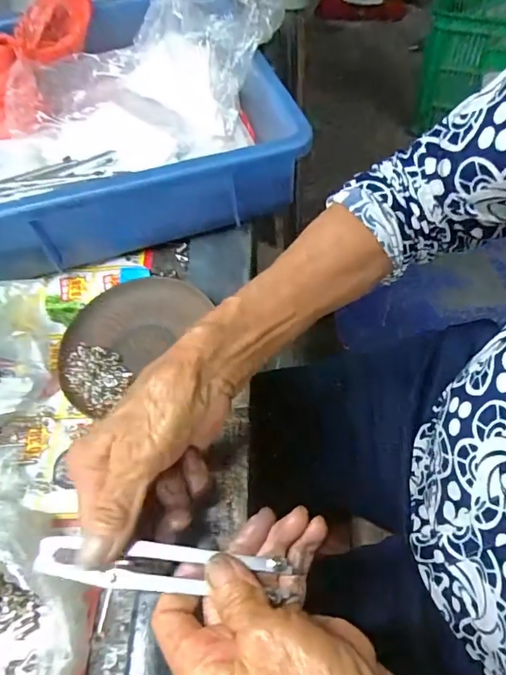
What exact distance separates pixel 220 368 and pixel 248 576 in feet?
0.344

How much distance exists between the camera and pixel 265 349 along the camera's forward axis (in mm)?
279

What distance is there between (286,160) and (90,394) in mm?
225

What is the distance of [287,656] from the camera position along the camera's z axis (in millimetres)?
181

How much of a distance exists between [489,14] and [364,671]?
1883 mm

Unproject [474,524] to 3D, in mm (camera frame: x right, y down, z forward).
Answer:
(126, 107, 252)

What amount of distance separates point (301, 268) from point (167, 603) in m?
0.194

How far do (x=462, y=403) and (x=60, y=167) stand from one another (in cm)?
41.5

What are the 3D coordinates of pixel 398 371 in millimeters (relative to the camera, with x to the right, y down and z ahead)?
(158, 37, 497)

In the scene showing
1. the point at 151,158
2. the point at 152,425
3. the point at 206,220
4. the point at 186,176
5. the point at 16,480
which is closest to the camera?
the point at 152,425

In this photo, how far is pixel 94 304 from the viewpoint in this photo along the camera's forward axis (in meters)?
0.379

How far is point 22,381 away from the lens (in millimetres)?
361

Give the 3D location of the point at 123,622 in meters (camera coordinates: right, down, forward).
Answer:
(-0.070, 0.157, 0.265)

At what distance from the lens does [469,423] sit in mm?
262

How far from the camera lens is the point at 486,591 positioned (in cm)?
24.6

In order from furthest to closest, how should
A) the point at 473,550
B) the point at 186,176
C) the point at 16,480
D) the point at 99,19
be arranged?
the point at 99,19 → the point at 186,176 → the point at 16,480 → the point at 473,550

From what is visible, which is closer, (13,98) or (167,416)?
(167,416)

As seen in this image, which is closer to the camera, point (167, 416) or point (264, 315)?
point (167, 416)

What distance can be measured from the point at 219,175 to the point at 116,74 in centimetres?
24.9

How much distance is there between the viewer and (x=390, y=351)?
1.632 feet

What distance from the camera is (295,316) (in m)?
0.286

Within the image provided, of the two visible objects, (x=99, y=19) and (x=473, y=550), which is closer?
(x=473, y=550)

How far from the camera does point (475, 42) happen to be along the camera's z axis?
1.445 meters
